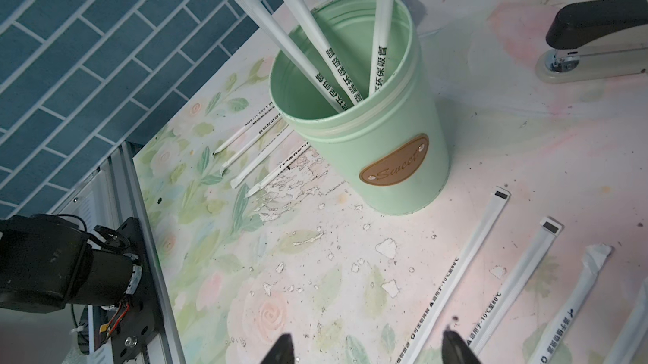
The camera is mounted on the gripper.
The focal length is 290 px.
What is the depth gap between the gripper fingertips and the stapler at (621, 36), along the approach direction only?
20.3 centimetres
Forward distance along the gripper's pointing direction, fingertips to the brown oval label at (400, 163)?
14.9 centimetres
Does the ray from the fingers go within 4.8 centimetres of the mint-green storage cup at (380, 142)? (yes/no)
yes
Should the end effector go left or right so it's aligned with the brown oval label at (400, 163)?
right
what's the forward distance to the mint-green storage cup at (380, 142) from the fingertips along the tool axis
13.1 centimetres
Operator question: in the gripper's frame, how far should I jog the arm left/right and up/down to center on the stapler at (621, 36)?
21.4 centimetres to the right / 7.9 centimetres up
